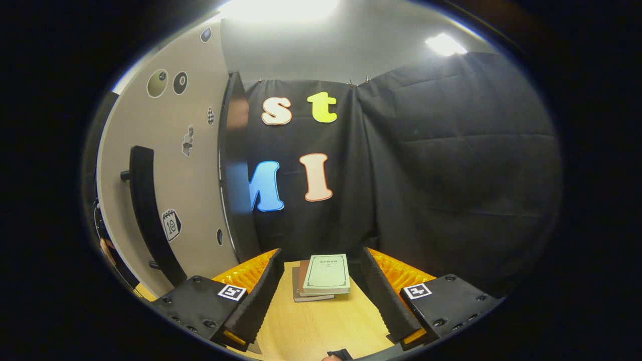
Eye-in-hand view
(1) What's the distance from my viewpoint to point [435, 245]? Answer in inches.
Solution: 22.8 in
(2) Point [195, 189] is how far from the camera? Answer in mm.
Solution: 214 mm
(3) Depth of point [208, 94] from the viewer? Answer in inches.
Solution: 9.0 in
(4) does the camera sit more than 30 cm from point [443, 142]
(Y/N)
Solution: Y
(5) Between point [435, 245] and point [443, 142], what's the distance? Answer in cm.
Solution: 55.4 cm
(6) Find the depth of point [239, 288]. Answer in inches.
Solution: 2.5 in
